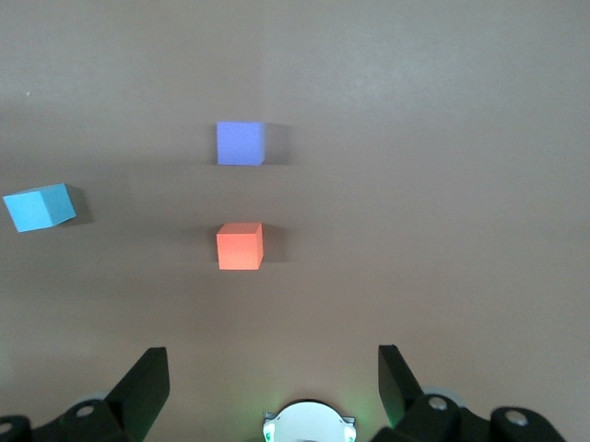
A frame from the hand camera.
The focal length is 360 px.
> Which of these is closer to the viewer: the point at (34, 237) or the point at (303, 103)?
The point at (303, 103).
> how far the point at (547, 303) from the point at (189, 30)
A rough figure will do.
74 cm.
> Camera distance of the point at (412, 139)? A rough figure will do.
55 cm.
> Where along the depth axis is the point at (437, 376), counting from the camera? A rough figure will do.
68 cm.
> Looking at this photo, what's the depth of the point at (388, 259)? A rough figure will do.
61 cm.
